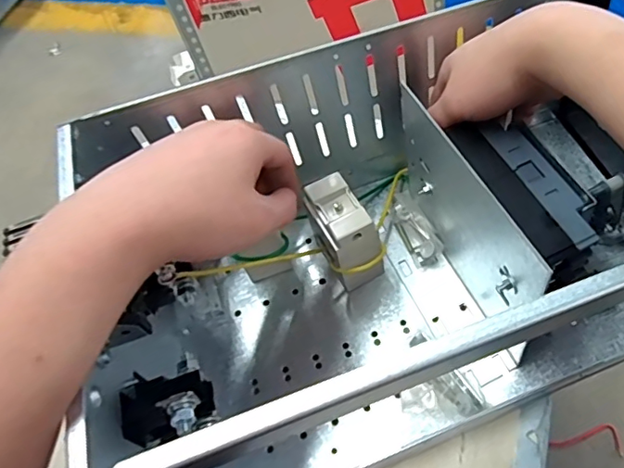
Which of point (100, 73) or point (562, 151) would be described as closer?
point (562, 151)

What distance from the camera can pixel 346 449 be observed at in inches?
15.09

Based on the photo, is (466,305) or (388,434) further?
(466,305)

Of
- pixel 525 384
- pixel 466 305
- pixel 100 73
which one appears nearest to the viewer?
pixel 525 384

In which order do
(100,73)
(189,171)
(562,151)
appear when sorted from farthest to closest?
(100,73) → (562,151) → (189,171)

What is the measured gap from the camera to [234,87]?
1.296 feet

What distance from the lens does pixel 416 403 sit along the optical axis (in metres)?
0.39

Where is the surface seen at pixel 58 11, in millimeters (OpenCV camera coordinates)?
(-741, -675, 1742)

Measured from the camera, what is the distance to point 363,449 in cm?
37.8

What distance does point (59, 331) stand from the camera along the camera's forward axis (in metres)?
0.26

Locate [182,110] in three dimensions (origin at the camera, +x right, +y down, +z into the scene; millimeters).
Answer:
(-88, -88, 397)

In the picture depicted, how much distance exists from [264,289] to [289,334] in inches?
1.92

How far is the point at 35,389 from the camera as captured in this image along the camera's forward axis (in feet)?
0.82

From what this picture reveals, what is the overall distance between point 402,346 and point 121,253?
23.2cm

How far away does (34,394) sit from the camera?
0.25 m

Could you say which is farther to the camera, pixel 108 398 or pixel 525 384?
pixel 525 384

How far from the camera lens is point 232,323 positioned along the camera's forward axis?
1.517ft

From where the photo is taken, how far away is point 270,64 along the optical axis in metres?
0.38

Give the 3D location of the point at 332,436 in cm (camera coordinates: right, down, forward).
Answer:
(1.9, 14.9, 39.6)

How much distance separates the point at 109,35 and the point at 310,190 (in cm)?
142.1

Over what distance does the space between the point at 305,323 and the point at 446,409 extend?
135 mm

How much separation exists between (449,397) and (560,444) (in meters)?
0.50

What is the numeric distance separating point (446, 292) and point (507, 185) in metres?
0.12
